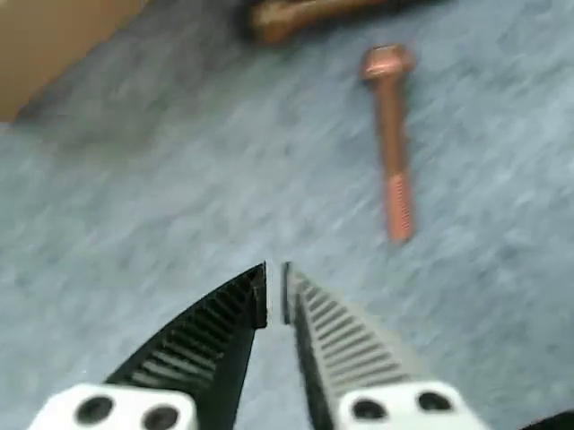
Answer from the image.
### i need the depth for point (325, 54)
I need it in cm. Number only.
15.1

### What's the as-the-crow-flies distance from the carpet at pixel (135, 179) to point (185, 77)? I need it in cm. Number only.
4.7

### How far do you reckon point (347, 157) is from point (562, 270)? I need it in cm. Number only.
10.5

